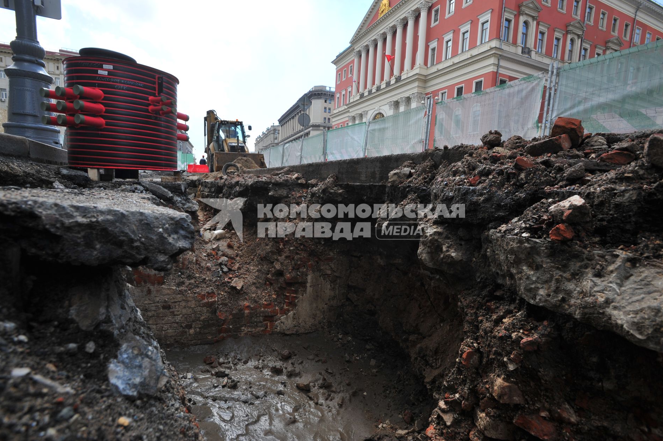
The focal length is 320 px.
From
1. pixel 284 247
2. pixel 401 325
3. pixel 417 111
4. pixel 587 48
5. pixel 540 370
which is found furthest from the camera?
pixel 587 48

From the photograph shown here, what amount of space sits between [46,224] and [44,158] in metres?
2.36

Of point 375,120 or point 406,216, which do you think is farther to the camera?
point 375,120

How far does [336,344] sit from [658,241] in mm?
4083

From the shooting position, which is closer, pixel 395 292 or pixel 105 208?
pixel 105 208

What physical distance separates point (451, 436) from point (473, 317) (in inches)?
36.6

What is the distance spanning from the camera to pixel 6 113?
16.6 ft

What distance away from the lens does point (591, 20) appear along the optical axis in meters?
23.2

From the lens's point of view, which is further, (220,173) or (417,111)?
(220,173)

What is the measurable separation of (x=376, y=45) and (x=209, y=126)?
21.7 m

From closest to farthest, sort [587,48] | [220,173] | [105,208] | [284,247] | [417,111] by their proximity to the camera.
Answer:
[105,208]
[284,247]
[417,111]
[220,173]
[587,48]

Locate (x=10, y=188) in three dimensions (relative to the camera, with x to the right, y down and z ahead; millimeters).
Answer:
(-1542, -153, 1546)

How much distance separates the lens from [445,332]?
345 cm

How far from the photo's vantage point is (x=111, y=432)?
3.85ft

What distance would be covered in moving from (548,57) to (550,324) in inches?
1042

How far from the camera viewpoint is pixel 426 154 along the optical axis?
3988mm

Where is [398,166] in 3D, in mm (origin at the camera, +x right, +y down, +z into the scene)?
(891, -710, 4287)

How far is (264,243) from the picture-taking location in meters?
5.54

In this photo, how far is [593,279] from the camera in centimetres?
172

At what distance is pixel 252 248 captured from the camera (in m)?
5.71

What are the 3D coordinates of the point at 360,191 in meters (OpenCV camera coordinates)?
(0.40, -0.40, 4.45)

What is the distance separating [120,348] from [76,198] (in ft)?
2.61

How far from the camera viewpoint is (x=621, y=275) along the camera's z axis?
163 centimetres
